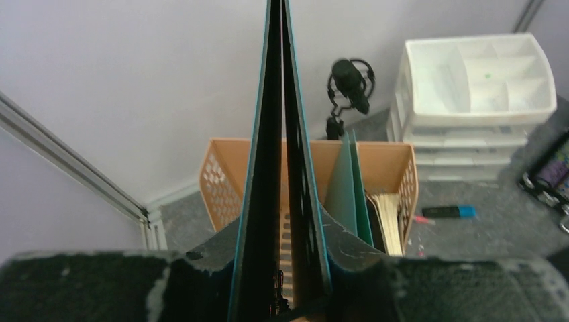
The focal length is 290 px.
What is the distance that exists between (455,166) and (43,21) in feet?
2.56

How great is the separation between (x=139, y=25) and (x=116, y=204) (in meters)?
0.42

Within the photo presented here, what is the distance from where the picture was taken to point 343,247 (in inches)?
3.14

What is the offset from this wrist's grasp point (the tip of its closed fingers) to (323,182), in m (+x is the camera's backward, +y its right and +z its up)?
(-0.400, 0.067, -0.021)

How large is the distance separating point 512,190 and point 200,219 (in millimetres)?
733

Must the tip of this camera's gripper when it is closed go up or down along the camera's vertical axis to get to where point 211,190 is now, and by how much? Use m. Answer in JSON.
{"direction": "down", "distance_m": 0.031}

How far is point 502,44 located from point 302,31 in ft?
1.28

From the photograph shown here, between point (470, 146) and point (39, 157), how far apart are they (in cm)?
80.5

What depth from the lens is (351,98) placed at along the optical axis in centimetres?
57.9

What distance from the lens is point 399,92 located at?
2.122ft

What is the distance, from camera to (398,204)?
45.0cm

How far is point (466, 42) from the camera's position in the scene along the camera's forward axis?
565 mm

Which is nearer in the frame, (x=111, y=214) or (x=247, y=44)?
(x=247, y=44)

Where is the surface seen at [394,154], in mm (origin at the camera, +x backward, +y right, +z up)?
(-452, 165, 11)

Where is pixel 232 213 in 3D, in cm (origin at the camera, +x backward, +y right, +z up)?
(-58.9, -11.5, -10.5)

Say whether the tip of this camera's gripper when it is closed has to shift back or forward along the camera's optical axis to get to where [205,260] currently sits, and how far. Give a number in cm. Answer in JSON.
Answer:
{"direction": "back", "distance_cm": 8.2}

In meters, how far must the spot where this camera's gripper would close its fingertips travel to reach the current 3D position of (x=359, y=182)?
0.24

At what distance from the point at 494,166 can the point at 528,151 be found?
0.500 feet

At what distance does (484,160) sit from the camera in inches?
24.41

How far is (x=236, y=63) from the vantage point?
58.2 cm

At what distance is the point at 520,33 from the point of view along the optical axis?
2.774 feet

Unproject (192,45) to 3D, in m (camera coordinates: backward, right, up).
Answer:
(-0.519, -0.174, 0.210)

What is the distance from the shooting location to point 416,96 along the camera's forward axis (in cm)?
52.6

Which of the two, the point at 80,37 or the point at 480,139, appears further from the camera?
the point at 480,139

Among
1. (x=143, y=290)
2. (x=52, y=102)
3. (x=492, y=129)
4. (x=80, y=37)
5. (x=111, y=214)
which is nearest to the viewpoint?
(x=143, y=290)

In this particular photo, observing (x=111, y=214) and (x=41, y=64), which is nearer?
(x=41, y=64)

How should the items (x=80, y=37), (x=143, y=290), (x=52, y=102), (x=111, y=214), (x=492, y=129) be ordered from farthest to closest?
1. (x=111, y=214)
2. (x=492, y=129)
3. (x=52, y=102)
4. (x=80, y=37)
5. (x=143, y=290)
